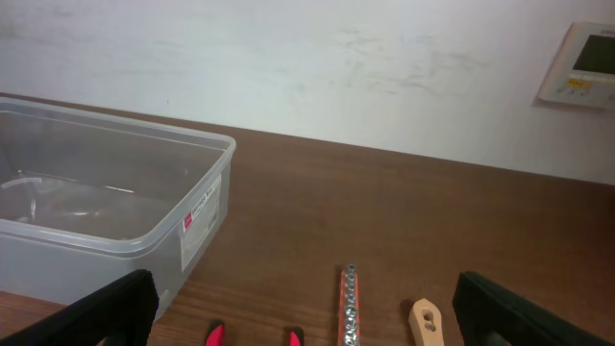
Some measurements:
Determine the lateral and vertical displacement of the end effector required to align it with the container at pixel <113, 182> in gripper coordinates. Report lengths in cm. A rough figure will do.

left by 25 and down by 11

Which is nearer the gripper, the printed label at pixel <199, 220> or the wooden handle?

printed label

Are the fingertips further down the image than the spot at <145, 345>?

no

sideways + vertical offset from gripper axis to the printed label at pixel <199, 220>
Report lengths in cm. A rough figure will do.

left by 10 and down by 8

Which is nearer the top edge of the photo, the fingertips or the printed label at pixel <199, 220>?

the printed label at pixel <199, 220>

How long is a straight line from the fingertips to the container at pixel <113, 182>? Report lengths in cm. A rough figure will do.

40

